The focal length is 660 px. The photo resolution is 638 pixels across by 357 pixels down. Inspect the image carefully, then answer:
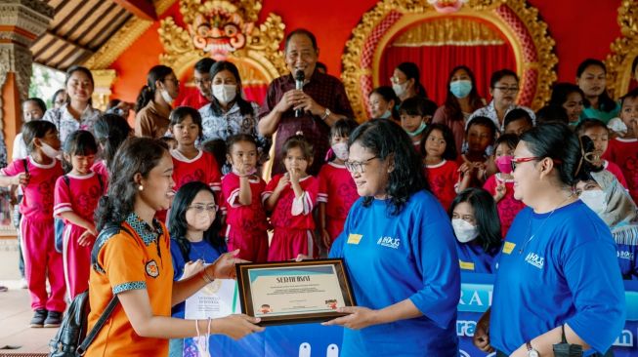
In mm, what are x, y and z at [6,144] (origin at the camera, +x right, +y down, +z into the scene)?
(-3244, -350, 6879)

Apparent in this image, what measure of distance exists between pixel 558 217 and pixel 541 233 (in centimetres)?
6

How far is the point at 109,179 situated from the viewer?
2029 millimetres

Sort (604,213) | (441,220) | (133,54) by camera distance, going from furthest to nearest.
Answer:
(133,54) → (604,213) → (441,220)

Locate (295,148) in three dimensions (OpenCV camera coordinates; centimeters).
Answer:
(-14, -18, 393)

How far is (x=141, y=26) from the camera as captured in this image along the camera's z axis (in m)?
10.5

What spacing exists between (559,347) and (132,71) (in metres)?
9.78

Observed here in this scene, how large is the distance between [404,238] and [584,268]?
1.64ft

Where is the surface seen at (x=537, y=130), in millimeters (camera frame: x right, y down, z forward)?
(608, -134, 1843)

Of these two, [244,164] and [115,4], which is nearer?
[244,164]

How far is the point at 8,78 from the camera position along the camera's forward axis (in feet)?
22.5

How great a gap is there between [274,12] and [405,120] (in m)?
5.85

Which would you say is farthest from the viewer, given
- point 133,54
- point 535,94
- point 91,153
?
point 133,54

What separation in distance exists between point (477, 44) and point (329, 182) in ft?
19.9

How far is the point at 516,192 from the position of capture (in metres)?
1.89

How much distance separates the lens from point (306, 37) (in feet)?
13.7

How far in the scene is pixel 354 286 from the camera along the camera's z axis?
204cm

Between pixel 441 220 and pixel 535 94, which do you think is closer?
pixel 441 220

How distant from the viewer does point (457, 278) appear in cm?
190

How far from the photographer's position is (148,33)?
10.5 meters

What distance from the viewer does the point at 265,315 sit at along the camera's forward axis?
192cm

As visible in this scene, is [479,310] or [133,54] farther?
[133,54]

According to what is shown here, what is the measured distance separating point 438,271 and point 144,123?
321cm
